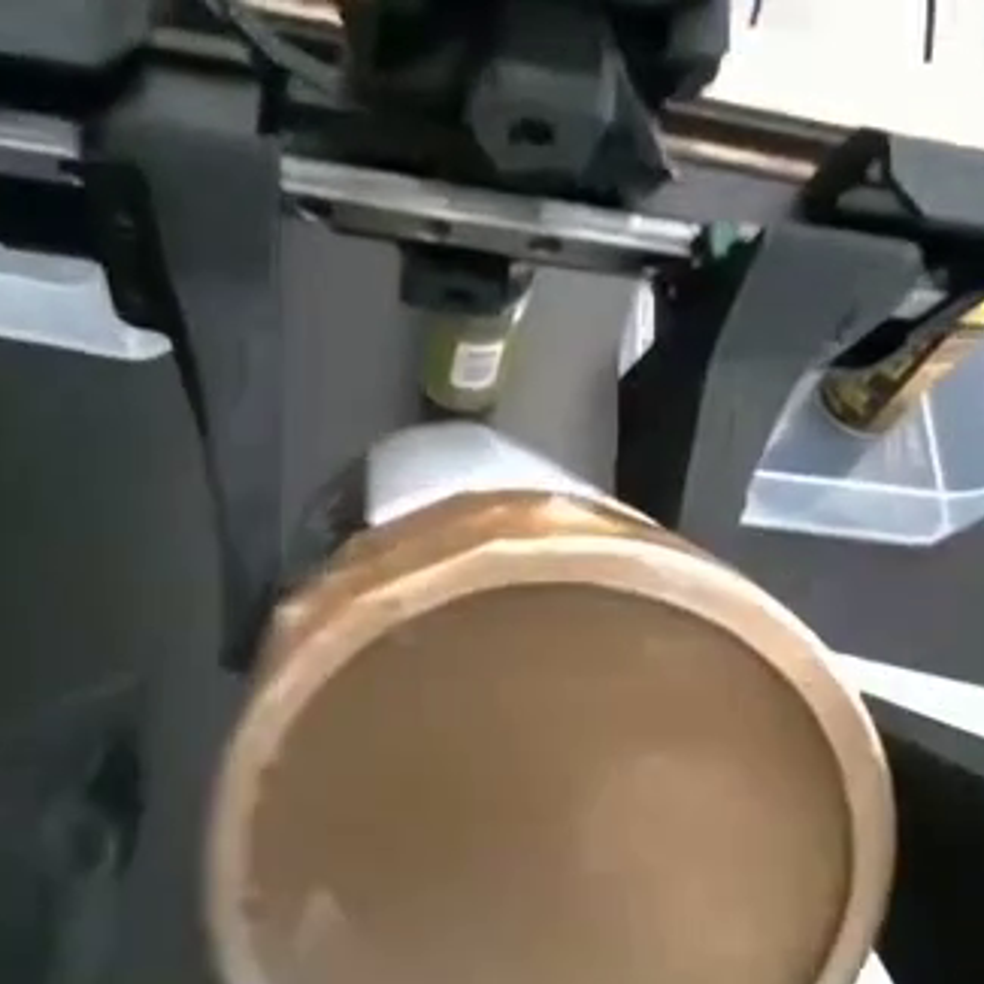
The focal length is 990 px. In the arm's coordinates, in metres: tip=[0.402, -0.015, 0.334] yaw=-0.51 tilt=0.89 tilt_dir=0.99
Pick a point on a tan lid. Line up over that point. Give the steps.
Tan lid: pixel (552, 834)
Where the gripper would land: (490, 718)
Offset right in the image ≈ 0.001 m
Offset up in the image ≈ -0.018 m
Image right, in the arm's axes = (cos(yaw), sin(yaw)) = (cos(-0.51), sin(-0.51)) = (0.873, -0.488)
Image up, in the arm's axes = (-sin(yaw), cos(yaw)) = (0.488, 0.873)
Move = offset right × image right + offset up × image up = 0.001 × (0.873, -0.488) + (-0.018) × (0.488, 0.873) = (-0.008, -0.016) m
Target = tip + move = (0.402, -0.015) + (-0.008, -0.016) = (0.394, -0.031) m
Distance to move = √((-0.008)² + (-0.016)²) = 0.018 m
Lined up before the move (within 0.02 m)? 0.018 < 0.02, so yes
